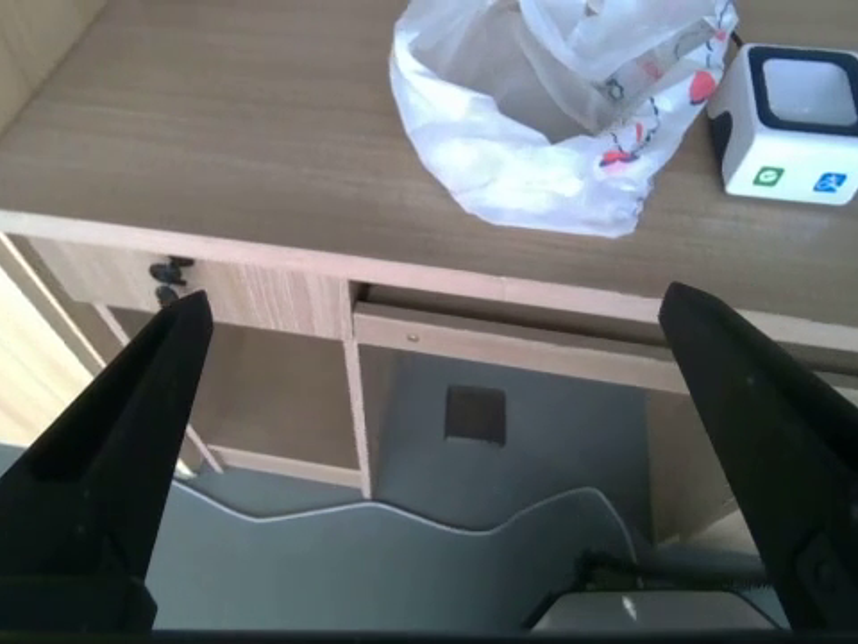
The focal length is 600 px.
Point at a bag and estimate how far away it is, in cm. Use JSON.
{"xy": [551, 88], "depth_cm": 53.9}
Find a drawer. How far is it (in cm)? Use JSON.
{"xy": [265, 297], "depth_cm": 53.4}
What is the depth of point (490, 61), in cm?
54.1
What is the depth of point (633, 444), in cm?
112.4
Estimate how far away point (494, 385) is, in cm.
119.5
